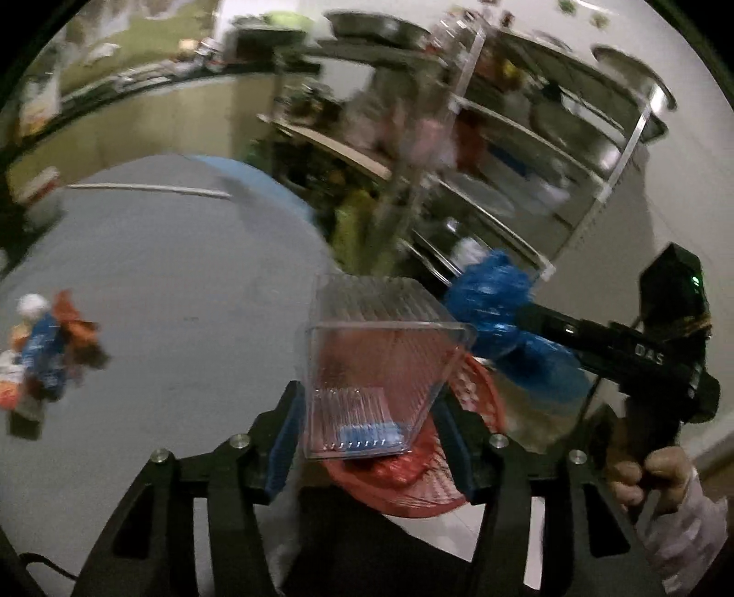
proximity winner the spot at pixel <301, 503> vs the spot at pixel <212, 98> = the spot at pixel <301, 503>
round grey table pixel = <175, 294>
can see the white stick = Y
